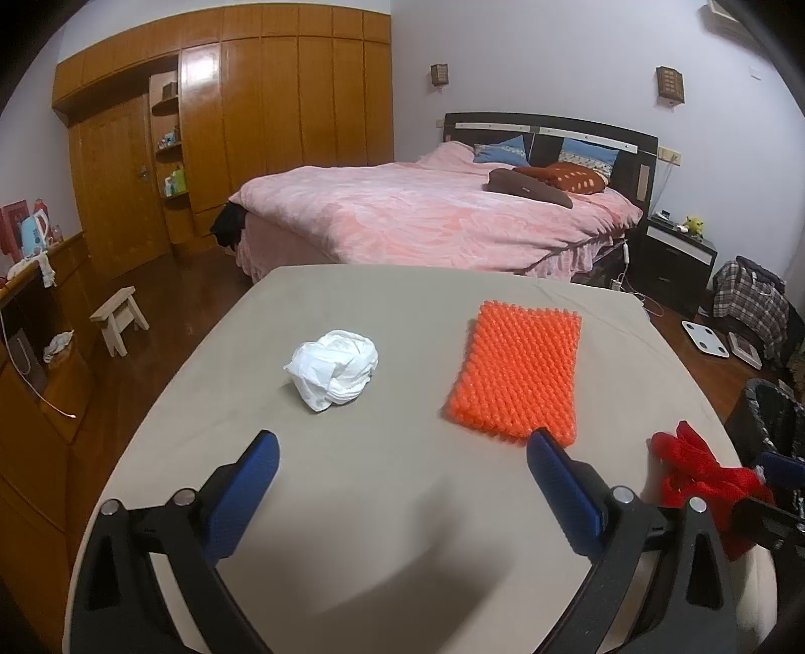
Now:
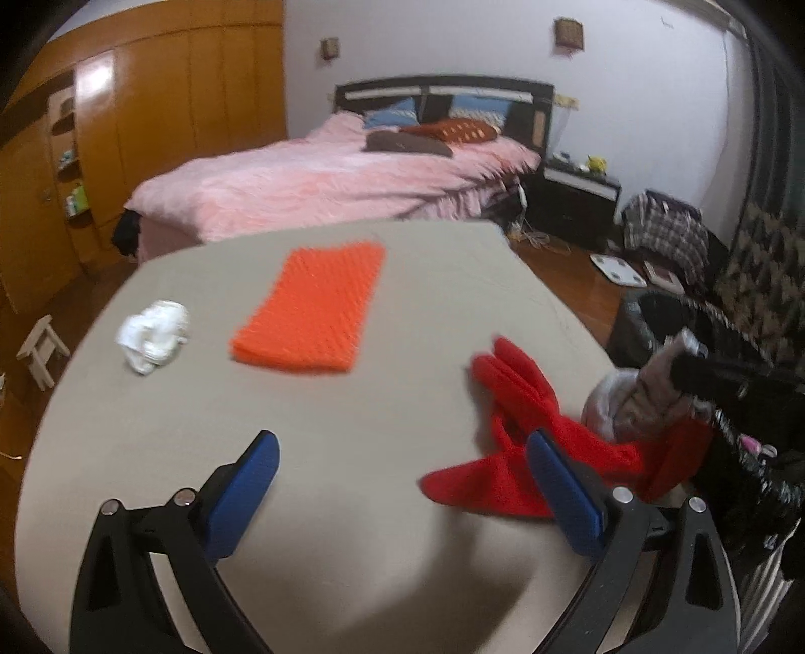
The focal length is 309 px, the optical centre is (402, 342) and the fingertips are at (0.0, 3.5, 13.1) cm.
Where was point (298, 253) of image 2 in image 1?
[494, 308]
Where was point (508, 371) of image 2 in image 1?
[691, 448]
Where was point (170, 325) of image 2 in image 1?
[366, 366]
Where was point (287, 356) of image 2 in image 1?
[515, 427]
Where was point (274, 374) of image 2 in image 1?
[494, 441]
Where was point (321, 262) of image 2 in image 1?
[520, 323]
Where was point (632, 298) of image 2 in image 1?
[752, 394]
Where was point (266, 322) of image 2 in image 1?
[483, 384]
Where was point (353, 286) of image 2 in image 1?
[558, 356]
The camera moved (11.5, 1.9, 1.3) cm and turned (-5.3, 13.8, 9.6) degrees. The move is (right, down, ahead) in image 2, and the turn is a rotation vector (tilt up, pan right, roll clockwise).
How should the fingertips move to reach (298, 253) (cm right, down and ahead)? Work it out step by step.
Match in image 1: (494, 308)
Lens distortion: too large to triangulate
Depth by eye ≈ 29.1 cm
Right of the camera ≈ -10.5 cm
Down from the camera ≈ -9.0 cm
Offset = (right, down, depth) − fingertips = (-10.5, -9.0, 29.1) − (0.0, 3.5, 13.1) = (-10.5, -12.5, 16.0) cm
Would closing now pinch that exact spot? no
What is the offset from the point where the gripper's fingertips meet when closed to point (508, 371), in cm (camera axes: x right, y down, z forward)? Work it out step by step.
Match in image 1: (691, 448)
Lens distortion: too large to triangulate
Depth by eye ≈ 17.8 cm
Right of the camera ≈ 6.4 cm
Down from the camera ≈ 1.7 cm
Offset = (right, down, depth) − fingertips = (6.4, 1.7, 17.8) − (0.0, 3.5, 13.1) = (6.4, -1.8, 4.7) cm
Would closing now pinch that exact spot? no
